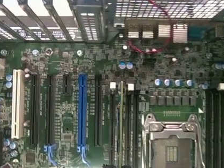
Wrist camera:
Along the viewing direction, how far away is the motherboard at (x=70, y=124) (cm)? 26.7 cm
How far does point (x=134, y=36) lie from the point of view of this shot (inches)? 10.4 in
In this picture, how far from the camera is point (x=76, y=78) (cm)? 27.3 cm
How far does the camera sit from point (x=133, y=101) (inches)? 10.6 in
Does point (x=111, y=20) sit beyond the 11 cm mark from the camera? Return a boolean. true
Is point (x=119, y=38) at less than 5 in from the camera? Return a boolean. false
